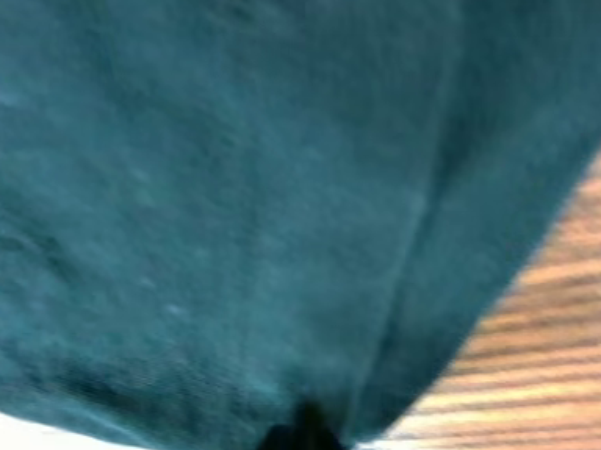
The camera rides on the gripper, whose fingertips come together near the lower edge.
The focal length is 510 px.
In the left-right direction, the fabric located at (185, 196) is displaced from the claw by 16 mm left.
